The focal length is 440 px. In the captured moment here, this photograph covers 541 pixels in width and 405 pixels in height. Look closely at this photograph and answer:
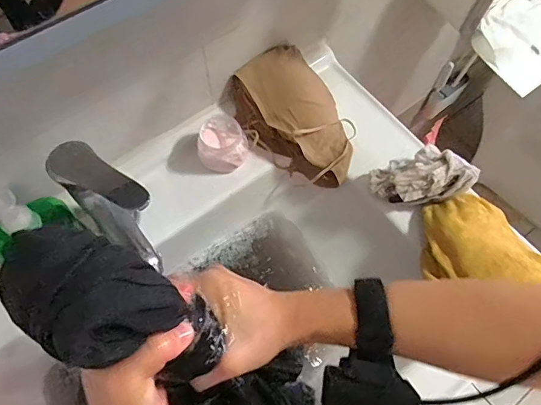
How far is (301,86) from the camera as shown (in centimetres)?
59.5

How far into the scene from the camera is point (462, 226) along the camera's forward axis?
0.516 meters

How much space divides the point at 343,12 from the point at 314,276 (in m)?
0.402

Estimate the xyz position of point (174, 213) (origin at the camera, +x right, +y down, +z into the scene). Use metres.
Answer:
(-0.129, 0.015, 0.590)

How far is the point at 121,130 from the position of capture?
543 mm

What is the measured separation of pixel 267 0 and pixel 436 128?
80.8 cm

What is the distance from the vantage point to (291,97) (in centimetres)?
58.4

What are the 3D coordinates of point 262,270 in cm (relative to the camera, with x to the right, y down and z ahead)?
(-1.2, 10.0, 64.3)

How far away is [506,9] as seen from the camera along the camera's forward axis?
2.365 ft

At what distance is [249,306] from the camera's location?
33.6 cm

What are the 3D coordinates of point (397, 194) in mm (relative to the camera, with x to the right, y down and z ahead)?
(161, -11, 550)

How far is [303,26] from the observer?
0.631m

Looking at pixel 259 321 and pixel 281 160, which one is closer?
pixel 259 321

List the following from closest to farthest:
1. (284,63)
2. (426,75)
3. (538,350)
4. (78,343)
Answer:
(78,343), (538,350), (284,63), (426,75)

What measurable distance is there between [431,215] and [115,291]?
0.428 meters

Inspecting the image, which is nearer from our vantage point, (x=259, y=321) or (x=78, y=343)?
(x=78, y=343)

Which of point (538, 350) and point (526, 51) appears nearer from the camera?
point (538, 350)

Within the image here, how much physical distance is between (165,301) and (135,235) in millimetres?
195

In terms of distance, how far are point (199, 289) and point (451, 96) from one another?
108.7 centimetres

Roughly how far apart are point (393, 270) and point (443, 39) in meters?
0.736

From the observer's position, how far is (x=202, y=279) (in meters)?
0.337

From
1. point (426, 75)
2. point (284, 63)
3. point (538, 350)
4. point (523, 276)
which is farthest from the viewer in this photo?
point (426, 75)

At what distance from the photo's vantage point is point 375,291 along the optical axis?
333 mm
